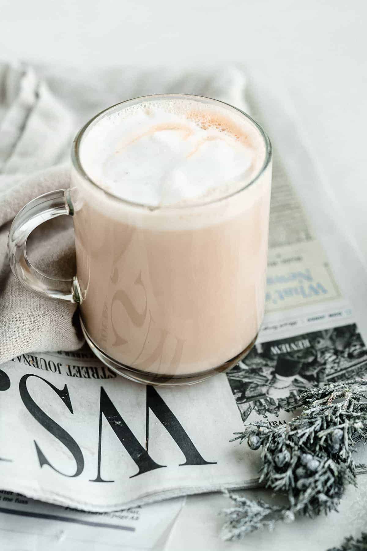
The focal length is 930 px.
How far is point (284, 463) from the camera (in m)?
0.37
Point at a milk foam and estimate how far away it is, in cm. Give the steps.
Pixel: (171, 152)
Edge pixels: (80, 154), (263, 150)
Size in pixels = sqrt((263 - 80)^2 + (154 - 150)^2) = 183 px
Physical size: about 7.5 cm
Distance from the camera = focal length * physical size / size in pixels = 930 * 7.5 / 183 = 38.1 cm
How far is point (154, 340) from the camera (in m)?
0.39
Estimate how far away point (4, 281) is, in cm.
43.8
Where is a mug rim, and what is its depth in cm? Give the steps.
Pixel: (174, 206)
Edge pixels: (71, 148), (271, 155)
Size in pixels = sqrt((271 - 71)^2 + (155 - 148)^2) = 200 px
Physical size: about 8.1 cm
Distance from the camera = focal length * physical size / size in pixels = 930 * 8.1 / 200 = 37.7 cm
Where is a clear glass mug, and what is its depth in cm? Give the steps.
Pixel: (160, 268)
Edge pixels: (19, 213), (263, 310)
Size in pixels = sqrt((263 - 19)^2 + (310 - 213)^2) = 263 px
Physical size: about 10.9 cm
Distance from the camera = focal length * physical size / size in pixels = 930 * 10.9 / 263 = 38.5 cm
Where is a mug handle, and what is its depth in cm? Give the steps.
Pixel: (20, 241)
Edge pixels: (36, 197), (43, 297)
Size in pixels = sqrt((43 - 36)^2 + (297 - 197)^2) = 100 px
Physical size: about 4.3 cm
Distance from the camera = focal length * physical size / size in pixels = 930 * 4.3 / 100 = 40.0 cm
